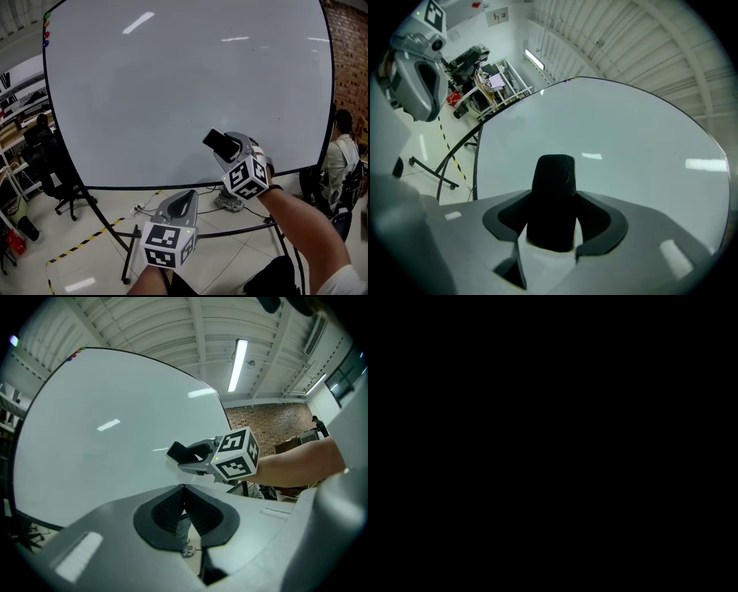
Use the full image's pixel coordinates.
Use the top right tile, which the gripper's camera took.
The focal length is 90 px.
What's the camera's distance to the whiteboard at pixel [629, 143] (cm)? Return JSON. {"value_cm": 17.8}
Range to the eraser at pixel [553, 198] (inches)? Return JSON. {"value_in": 3.7}
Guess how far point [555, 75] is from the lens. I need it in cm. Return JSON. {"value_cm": 266.6}
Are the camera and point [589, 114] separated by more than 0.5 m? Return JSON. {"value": false}
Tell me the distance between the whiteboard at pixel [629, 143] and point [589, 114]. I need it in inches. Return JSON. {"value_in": 6.4}
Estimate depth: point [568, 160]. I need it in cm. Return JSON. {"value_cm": 11.0}
